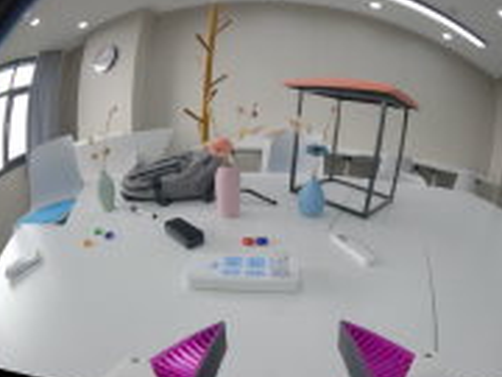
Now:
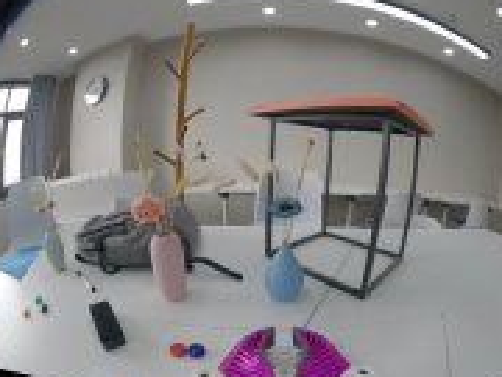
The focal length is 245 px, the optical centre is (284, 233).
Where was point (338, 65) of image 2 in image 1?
[341, 39]
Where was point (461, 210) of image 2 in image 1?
[449, 178]
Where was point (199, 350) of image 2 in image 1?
[264, 240]
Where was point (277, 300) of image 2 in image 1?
[306, 215]
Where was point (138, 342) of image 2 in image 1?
[214, 240]
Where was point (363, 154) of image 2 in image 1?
[363, 122]
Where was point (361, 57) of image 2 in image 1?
[362, 33]
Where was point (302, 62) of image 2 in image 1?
[307, 35]
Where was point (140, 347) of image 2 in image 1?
[218, 243]
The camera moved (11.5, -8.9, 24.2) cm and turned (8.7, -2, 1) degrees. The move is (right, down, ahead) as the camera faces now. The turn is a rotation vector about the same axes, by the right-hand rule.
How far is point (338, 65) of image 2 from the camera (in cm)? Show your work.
Match in image 1: (341, 39)
Lens distortion: too large to triangulate
Depth ≈ 234.9 cm
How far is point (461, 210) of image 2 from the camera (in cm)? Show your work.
Match in image 1: (449, 178)
Lens distortion: too large to triangulate
Depth ≈ 296.5 cm
